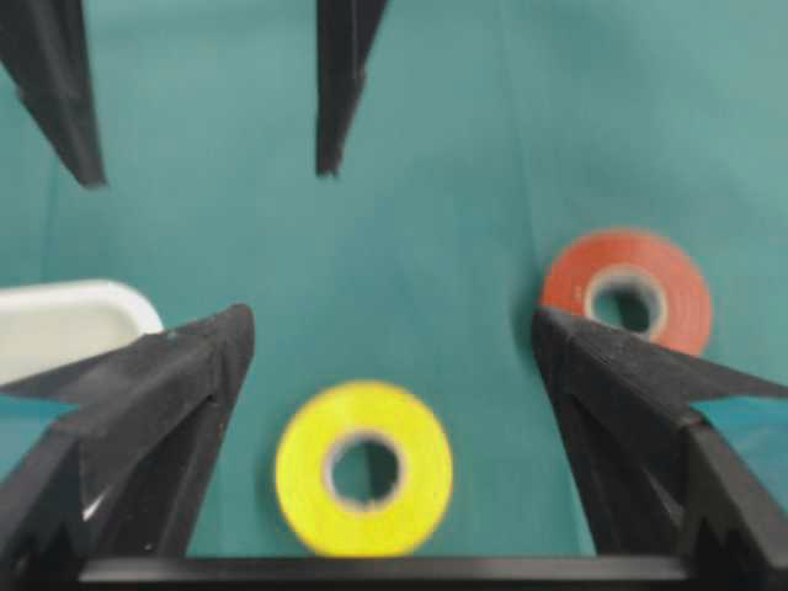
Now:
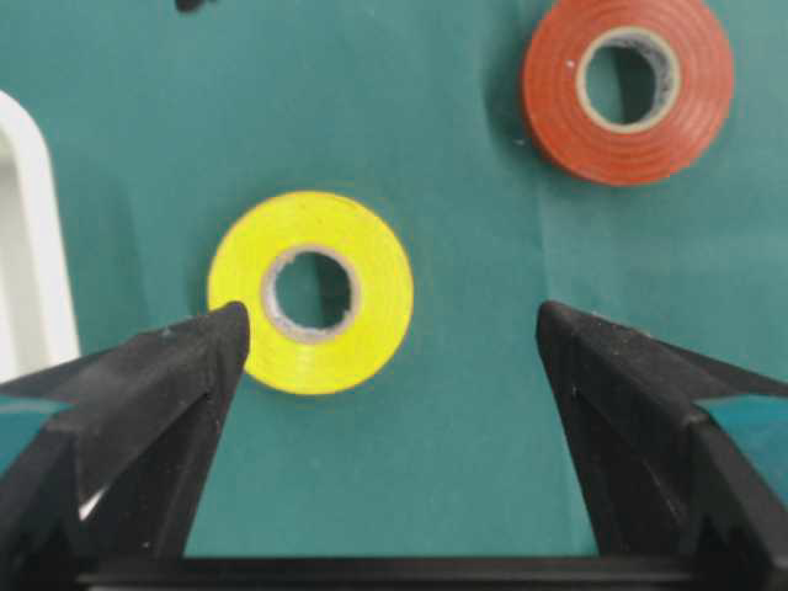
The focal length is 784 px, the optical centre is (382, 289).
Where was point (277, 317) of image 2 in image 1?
[332, 492]
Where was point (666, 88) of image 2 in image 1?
[657, 314]
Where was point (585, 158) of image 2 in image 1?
hidden
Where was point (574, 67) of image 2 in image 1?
[582, 293]
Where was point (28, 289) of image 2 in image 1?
hidden
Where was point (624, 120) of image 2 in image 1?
hidden
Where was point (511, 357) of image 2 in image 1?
[539, 542]
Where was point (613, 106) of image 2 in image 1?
[618, 325]
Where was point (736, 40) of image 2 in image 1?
[712, 282]
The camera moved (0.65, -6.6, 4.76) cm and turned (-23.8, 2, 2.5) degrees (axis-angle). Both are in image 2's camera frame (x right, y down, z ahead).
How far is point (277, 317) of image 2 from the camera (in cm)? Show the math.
Match in image 1: (332, 492)
Lens distortion: small
With the camera's turn undone = (332, 492) rotated by (23.8, -2, -2.5) degrees = (307, 164)
Parallax in y = 164 - 317 = -153 px
Pixels from centre = 164 - 289 = -125 px
Depth = (focal length · move down - pixels from centre · move ahead) / parallax = (784 · (-6.6) - (-125) · 4.76) / (-153) = (-5174.4 - (-595)) / (-153) = -4579.4 / (-153) = 29.9 cm
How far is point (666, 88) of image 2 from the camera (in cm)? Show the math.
Match in image 1: (657, 314)
Lens distortion: small
With the camera's turn undone = (657, 314) rotated by (23.8, -2, -2.5) degrees = (640, -38)
Parallax in y = -38 - 88 = -126 px
Pixels from centre = -38 - 289 = -327 px
Depth = (focal length · move down - pixels from centre · move ahead) / parallax = (784 · (-6.6) - (-327) · 4.76) / (-126) = (-5174.4 - (-1556.52)) / (-126) = -3617.88 / (-126) = 28.7 cm
